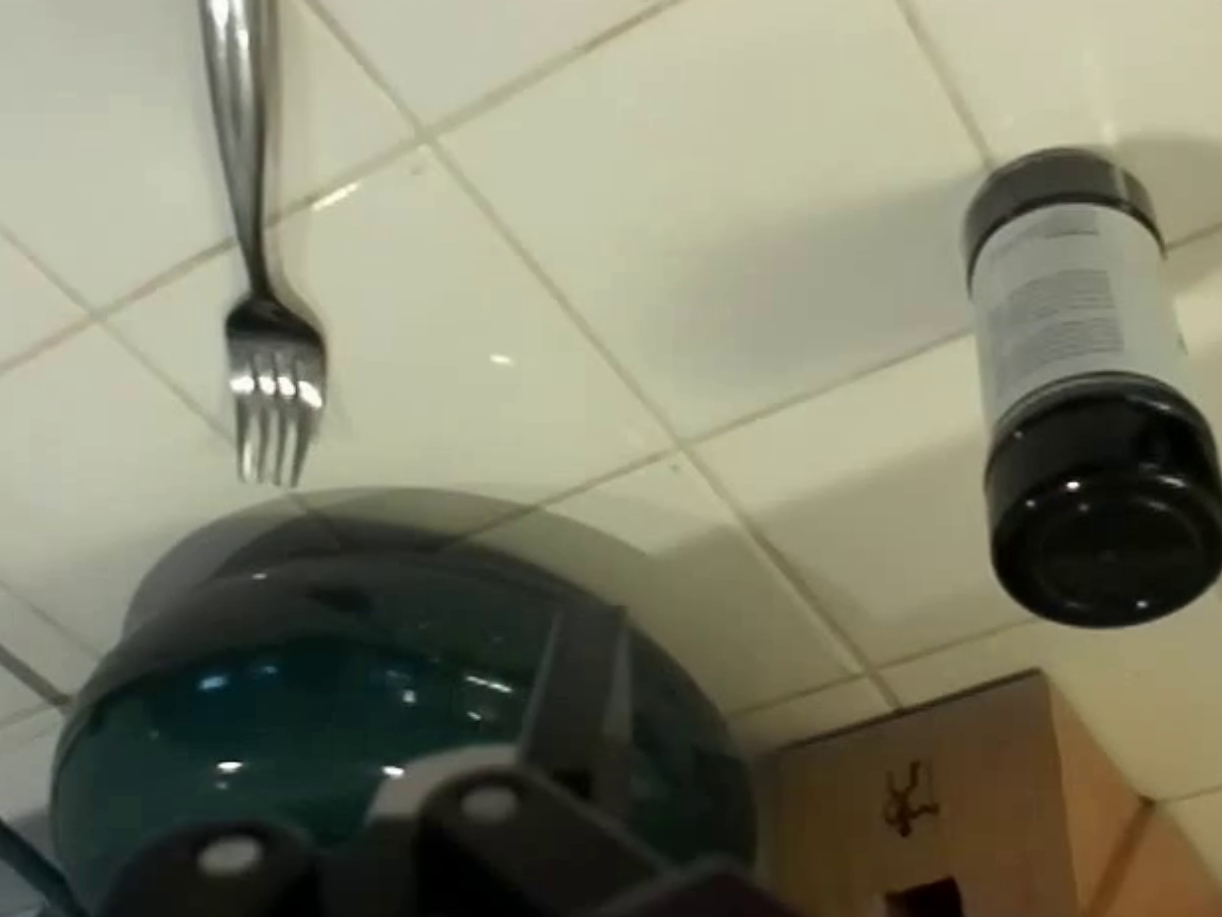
Input: From the camera's view, can you rule out the dark green round vessel being to the right of the black-capped spice jar?
Output: yes
Input: Suppose a haze effect is added that grows stronger toward the top of the picture; which of the dark green round vessel or the black-capped spice jar looks hazier?
Output: the black-capped spice jar
Input: Quick one: tapping the dark green round vessel to move it farther from the black-capped spice jar. right or left side, as seen in the image?
Output: right
Input: In a depth map from this camera where larger values mean farther, would the dark green round vessel have a smaller value than the black-capped spice jar?
Output: no
